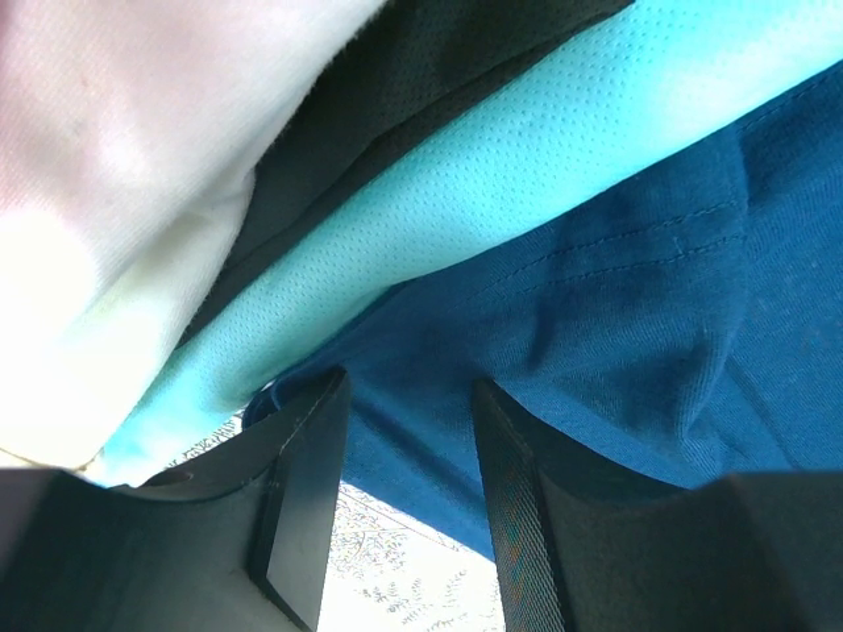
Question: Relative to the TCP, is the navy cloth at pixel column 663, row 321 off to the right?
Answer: Yes

